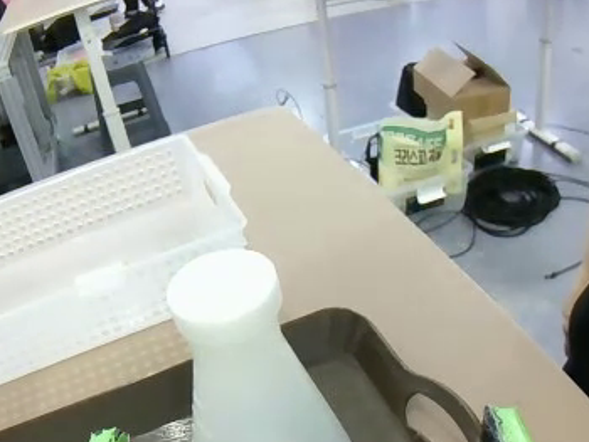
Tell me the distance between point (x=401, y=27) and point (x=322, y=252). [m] 3.60 m
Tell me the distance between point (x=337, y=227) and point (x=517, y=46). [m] 3.32 m
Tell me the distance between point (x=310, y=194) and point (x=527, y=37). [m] 3.43 m
